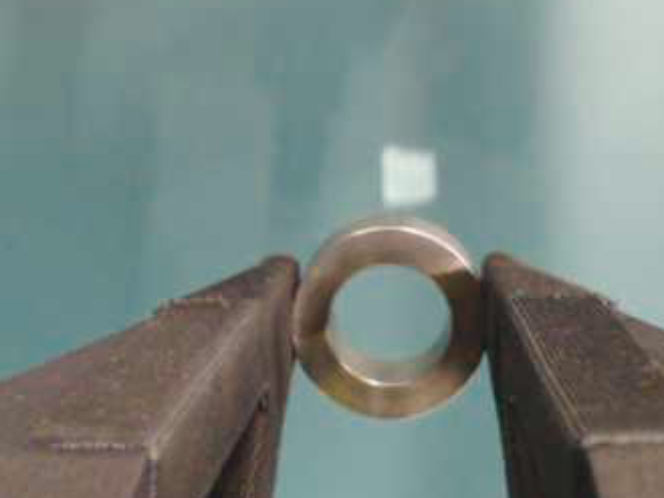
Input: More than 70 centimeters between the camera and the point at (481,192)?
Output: No
